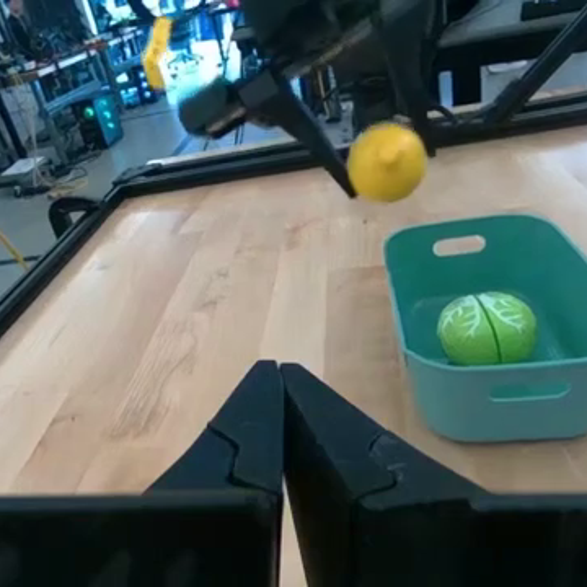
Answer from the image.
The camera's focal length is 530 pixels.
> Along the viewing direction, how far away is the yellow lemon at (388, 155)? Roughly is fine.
276 millimeters.
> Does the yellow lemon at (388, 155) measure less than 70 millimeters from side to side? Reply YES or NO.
YES.
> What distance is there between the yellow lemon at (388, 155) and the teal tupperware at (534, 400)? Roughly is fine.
139 millimeters.
